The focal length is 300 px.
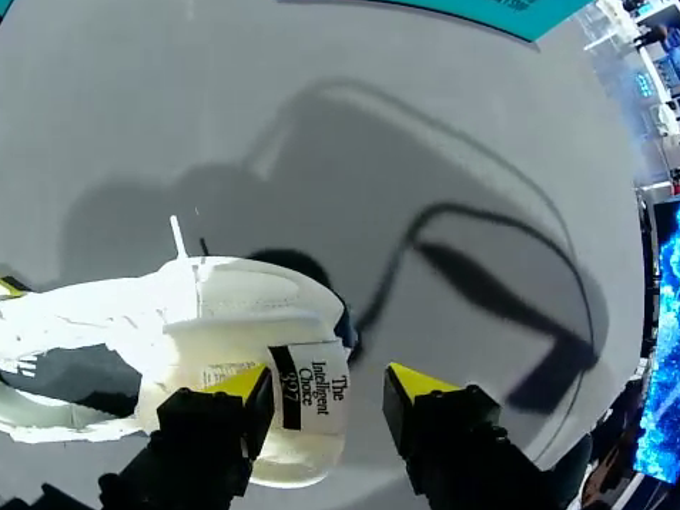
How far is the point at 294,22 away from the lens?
8.03 inches

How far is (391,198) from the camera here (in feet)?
0.718

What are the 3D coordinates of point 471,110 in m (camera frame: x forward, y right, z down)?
(0.246, 0.126, -0.138)

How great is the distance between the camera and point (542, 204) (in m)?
0.268

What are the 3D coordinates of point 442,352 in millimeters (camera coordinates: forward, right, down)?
(227, 84, 79)

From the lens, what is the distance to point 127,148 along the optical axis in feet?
0.555

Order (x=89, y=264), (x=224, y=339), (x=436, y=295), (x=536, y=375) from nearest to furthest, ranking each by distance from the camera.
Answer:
(x=224, y=339), (x=89, y=264), (x=436, y=295), (x=536, y=375)

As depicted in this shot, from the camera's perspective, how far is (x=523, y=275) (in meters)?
0.255

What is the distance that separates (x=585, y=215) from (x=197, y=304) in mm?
429

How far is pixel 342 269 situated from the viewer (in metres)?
0.207

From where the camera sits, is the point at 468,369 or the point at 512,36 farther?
the point at 512,36

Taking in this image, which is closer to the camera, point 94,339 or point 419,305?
point 94,339

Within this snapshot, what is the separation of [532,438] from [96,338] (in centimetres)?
44.8

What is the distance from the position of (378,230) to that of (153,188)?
162 mm

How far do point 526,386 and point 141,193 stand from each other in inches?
15.41

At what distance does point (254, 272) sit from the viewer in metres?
0.148

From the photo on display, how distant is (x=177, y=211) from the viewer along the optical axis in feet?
0.588
